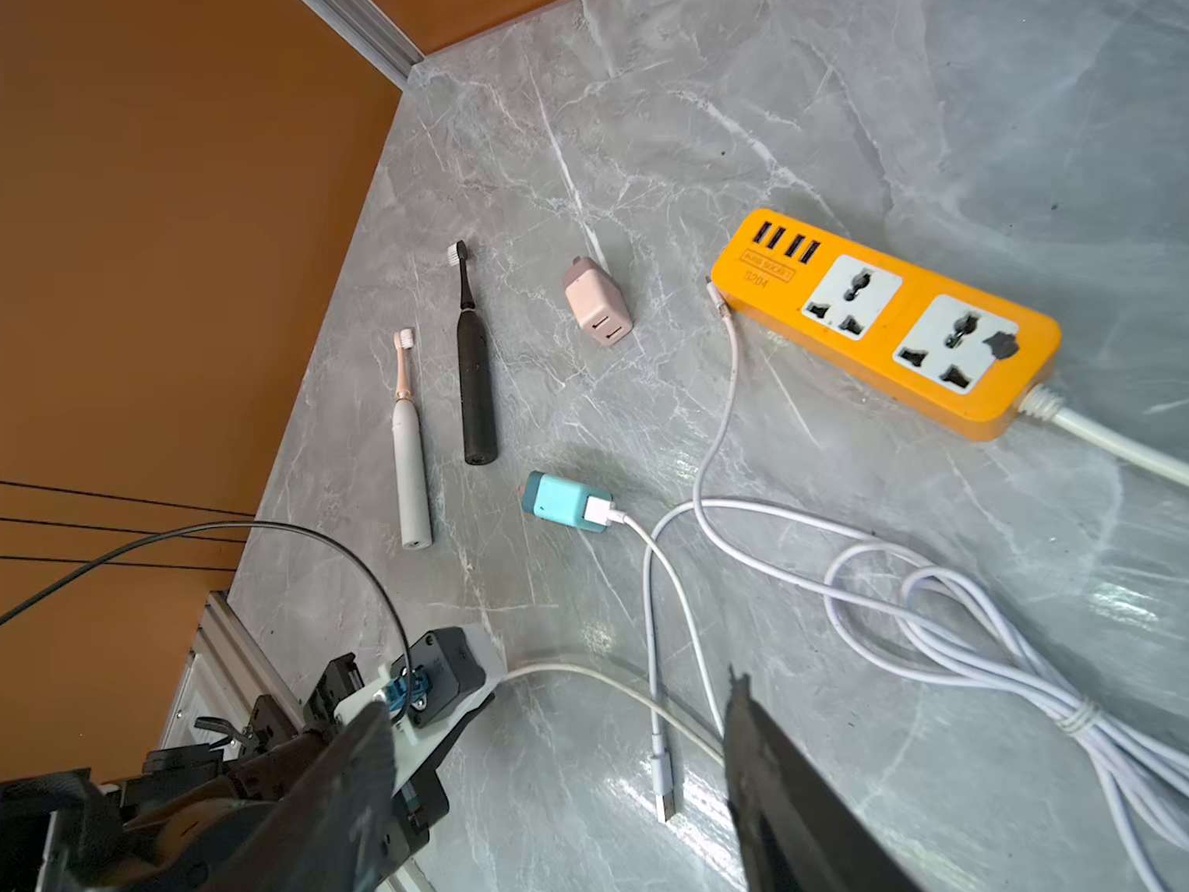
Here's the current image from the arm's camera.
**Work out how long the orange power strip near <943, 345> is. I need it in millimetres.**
about 157 mm

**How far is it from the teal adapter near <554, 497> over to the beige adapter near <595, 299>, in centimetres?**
about 12.6 cm

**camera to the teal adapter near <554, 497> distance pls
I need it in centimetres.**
about 34.6 cm

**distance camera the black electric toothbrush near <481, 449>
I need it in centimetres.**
about 42.0 cm

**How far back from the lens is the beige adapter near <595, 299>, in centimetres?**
about 35.1 cm

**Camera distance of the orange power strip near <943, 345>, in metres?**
about 0.233 m

